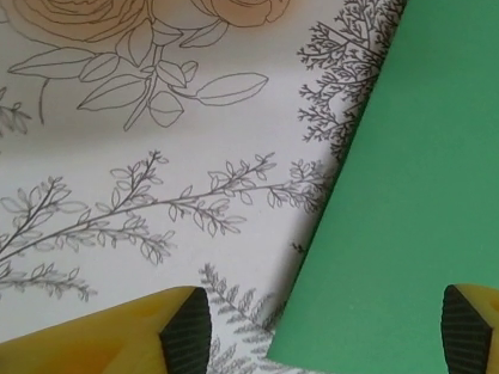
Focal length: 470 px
the sheet seen at (245,267) left-right relation to gripper:
left
end effector approach distance the sheet seen at (245,267) (mm):
47
